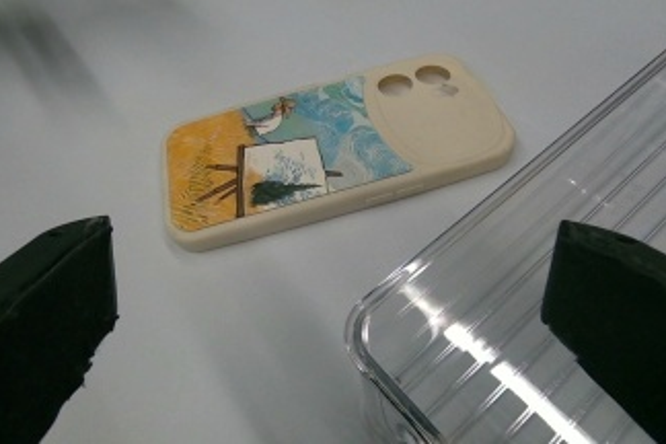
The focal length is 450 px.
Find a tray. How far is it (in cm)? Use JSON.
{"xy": [475, 379], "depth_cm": 15.5}
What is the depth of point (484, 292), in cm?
17.3
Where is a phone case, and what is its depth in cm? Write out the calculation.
Pixel: (364, 140)
Edges: (166, 196), (492, 103)
Size in pixels = sqrt((492 - 166)^2 + (196 - 103)^2) = 339 px
Physical size: about 16.6 cm
Distance = focal length * physical size / size in pixels = 450 * 16.6 / 339 = 22.0 cm
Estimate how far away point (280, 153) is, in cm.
22.0
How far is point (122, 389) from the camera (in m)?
0.17
